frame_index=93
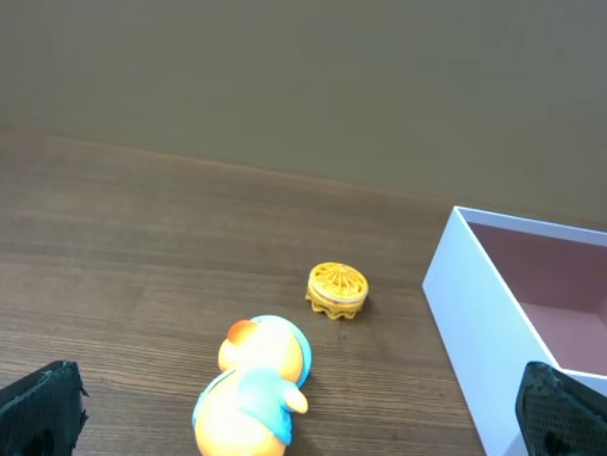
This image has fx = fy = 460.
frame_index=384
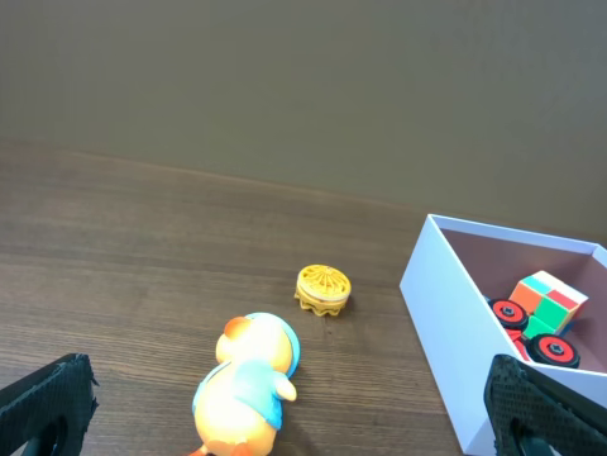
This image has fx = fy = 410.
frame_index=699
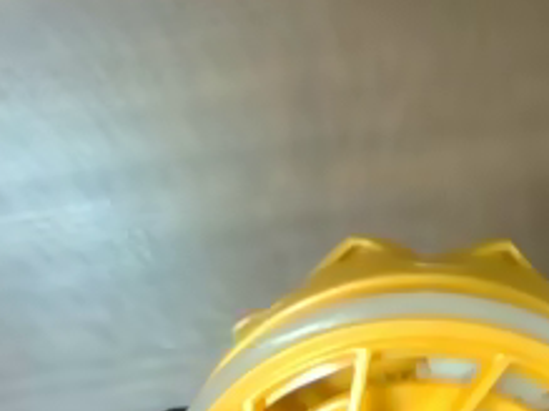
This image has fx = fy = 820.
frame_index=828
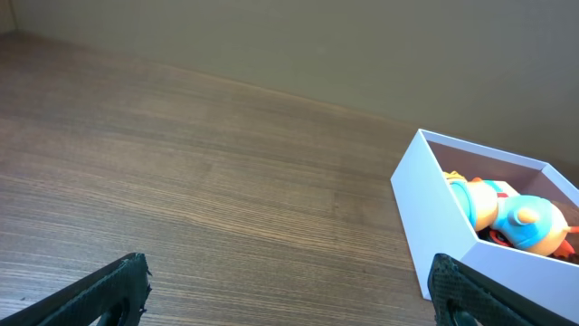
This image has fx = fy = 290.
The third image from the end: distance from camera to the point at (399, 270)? 47.9 centimeters
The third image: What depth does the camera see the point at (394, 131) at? 18.3 centimeters
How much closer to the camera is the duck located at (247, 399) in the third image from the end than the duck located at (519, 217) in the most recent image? 4.0 centimeters
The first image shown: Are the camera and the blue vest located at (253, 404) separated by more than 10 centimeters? Yes
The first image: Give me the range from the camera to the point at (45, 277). 35.9 centimeters
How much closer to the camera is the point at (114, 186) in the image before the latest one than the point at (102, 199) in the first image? 27.6 centimeters
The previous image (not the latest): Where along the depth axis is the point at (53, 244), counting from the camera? 20.3 centimeters
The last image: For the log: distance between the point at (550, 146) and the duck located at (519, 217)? 52.5 centimeters
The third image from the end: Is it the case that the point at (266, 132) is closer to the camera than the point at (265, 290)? No
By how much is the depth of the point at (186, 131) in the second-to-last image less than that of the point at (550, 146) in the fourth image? 44.7 centimeters
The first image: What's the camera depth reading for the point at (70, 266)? 37.4 centimeters
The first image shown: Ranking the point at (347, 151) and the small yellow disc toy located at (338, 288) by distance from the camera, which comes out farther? The point at (347, 151)
